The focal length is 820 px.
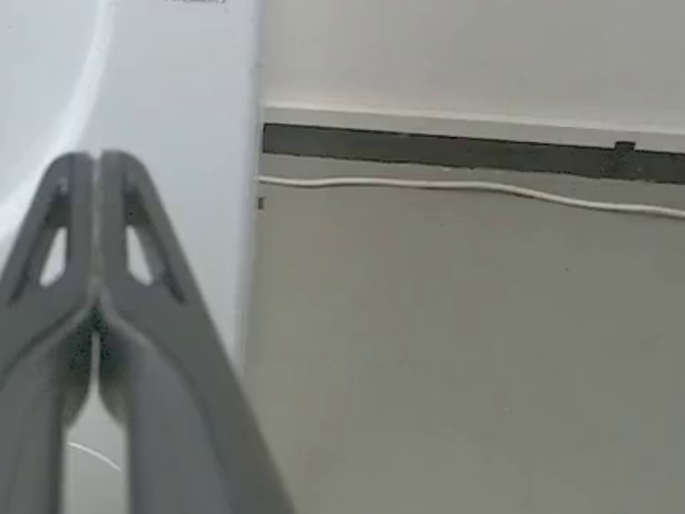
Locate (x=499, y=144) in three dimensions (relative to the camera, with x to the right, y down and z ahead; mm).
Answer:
(168, -130, 995)

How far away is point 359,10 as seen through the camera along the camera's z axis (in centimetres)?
89.8

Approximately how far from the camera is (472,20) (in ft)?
2.98

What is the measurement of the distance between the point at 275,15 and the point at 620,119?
382 millimetres

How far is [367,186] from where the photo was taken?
0.98 m

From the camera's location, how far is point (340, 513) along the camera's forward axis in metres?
0.68

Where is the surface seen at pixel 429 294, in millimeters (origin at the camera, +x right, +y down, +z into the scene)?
(78, 32, 868)

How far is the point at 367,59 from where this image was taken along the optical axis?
936 mm

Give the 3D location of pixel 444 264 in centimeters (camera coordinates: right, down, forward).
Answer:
(9.7, 0.3, 90.3)

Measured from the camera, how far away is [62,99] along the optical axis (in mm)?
367

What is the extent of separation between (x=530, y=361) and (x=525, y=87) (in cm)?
30.7

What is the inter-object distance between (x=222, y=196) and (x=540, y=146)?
0.67 meters

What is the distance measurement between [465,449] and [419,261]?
21.9 cm

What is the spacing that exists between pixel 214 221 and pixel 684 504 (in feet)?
1.63

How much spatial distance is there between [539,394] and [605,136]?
13.07 inches

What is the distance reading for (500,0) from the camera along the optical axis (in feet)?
2.94

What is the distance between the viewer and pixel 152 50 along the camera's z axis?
33.4cm

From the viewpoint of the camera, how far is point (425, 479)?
0.71 meters
